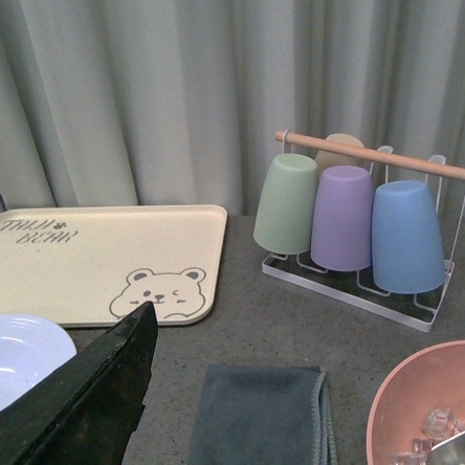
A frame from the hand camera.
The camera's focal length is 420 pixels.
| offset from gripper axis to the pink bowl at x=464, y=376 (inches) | 5.4 to the right, 8.4 down |
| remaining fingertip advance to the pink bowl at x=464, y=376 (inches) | 6.1 |
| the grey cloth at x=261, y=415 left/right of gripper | left |
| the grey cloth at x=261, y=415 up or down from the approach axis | down |
